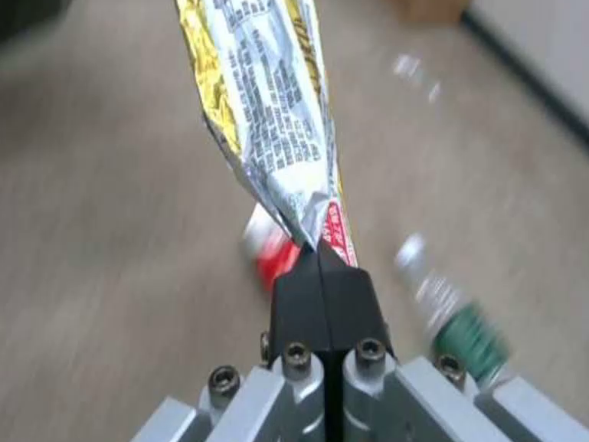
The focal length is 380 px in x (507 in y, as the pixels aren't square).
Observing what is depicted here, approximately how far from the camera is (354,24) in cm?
91.1

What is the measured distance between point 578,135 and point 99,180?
1.173 m

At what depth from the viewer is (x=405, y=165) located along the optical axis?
0.668 metres

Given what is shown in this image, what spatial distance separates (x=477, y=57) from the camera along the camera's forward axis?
45.27 inches

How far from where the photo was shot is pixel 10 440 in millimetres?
262

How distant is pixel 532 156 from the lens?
917 millimetres

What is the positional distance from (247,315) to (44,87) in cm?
32.2

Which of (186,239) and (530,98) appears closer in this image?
(186,239)

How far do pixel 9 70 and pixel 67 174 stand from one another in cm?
14.3

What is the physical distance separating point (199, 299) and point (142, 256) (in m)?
0.067

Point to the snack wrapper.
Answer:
[266,93]

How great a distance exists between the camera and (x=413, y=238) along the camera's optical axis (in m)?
0.567

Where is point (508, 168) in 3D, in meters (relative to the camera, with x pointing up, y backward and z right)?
(0.086, -0.827, 0.466)

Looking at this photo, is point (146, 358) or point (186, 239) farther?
point (186, 239)

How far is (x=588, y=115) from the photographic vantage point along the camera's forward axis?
1.004 meters

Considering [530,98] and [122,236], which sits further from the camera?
[530,98]

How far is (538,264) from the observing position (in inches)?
26.33

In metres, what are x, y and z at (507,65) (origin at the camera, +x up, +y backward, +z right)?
(0.344, -1.112, 0.627)
